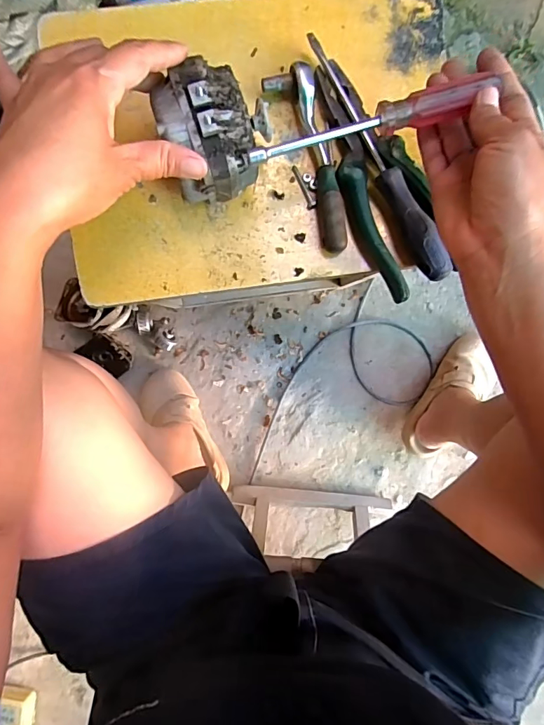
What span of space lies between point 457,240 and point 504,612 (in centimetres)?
29.3

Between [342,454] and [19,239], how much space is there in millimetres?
687

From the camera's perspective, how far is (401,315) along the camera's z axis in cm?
83.0

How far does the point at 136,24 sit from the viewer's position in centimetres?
36.0

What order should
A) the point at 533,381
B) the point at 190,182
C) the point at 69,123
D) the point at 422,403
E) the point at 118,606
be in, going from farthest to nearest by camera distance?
the point at 422,403
the point at 118,606
the point at 190,182
the point at 533,381
the point at 69,123

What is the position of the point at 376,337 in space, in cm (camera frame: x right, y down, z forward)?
(19.6, -4.7, 83.7)

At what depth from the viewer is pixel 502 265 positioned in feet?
0.89

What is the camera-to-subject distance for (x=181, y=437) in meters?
0.66

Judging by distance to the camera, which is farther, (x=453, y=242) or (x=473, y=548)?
(x=473, y=548)

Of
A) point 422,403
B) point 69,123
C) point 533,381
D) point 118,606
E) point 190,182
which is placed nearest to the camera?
point 69,123

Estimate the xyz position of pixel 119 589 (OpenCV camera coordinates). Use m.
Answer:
(-0.123, 0.183, 0.359)

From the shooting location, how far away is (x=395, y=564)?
408mm

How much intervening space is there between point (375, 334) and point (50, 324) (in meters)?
0.59

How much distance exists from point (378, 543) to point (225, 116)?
414 millimetres

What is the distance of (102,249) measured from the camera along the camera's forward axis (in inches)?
14.60

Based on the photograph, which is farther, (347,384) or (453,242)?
(347,384)

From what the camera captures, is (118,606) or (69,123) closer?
(69,123)

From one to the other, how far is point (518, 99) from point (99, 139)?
0.27 m

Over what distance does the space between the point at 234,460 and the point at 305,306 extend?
0.31 m

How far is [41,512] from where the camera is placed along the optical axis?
320 millimetres

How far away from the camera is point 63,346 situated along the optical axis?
81.0cm

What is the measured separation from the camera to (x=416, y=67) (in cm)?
37.8

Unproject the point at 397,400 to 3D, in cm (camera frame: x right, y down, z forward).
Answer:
(23.4, 7.0, 82.7)
